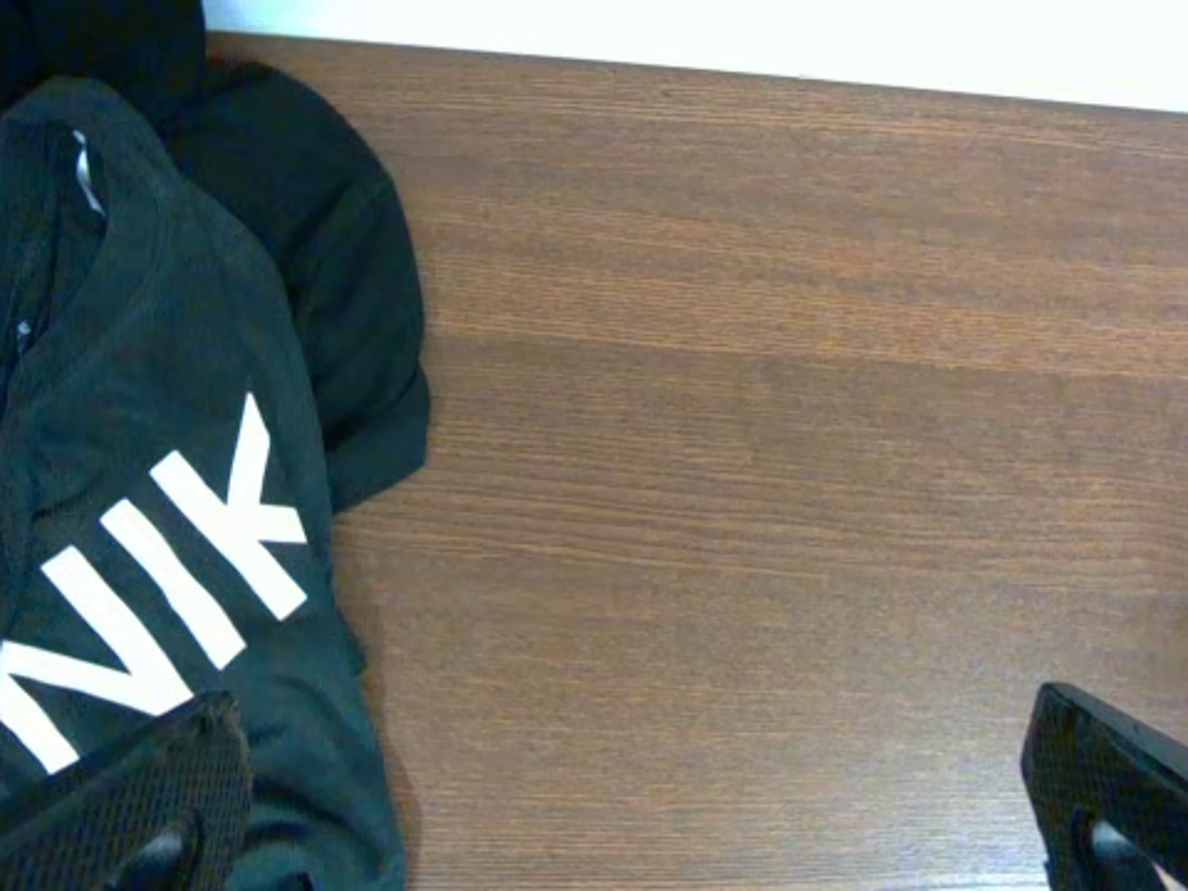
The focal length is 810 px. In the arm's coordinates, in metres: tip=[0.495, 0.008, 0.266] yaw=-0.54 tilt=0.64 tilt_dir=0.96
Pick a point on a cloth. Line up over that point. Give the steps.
Cloth: at (92, 508)
Spot straight below the gripper: (606, 630)
Error right in the image: about -0.219 m
Error up in the image: about 0.048 m
Image right, in the arm's axes = (cos(yaw), sin(yaw)) = (cos(-0.54), sin(-0.54)) = (0.858, -0.514)
Image up, in the arm's axes = (-sin(yaw), cos(yaw)) = (0.514, 0.858)
Move = error right * image right + error up * image up = -0.219 * (0.858, -0.514) + 0.048 * (0.514, 0.858) = (-0.163, 0.154) m
New position = tip + move = (0.495, 0.008) + (-0.163, 0.154) = (0.332, 0.162) m
Length of the move = sqrt((-0.163)^2 + 0.154^2) = 0.224 m
Lined up before moving (within 0.02 m)? 0.224 >= 0.02, so no
